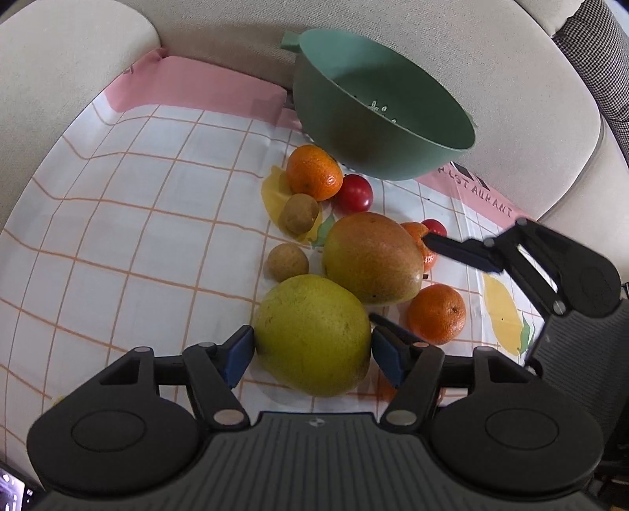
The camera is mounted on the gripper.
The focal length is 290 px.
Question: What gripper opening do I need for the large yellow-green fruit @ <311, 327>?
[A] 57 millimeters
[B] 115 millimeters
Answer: [A]

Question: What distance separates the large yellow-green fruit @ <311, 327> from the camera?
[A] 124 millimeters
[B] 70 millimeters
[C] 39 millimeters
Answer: [A]

